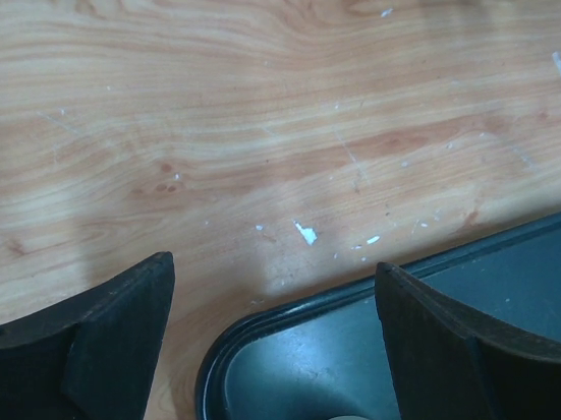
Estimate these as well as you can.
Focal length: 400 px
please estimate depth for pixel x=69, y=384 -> 7.4 cm
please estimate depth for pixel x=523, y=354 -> 6.4 cm
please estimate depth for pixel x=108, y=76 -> 20.4 cm
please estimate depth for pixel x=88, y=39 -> 20.3 cm
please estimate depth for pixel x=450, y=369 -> 8.3 cm
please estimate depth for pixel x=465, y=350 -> 7.7 cm
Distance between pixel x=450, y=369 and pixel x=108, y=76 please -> 20.1 cm
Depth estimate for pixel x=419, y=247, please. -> 24.8 cm
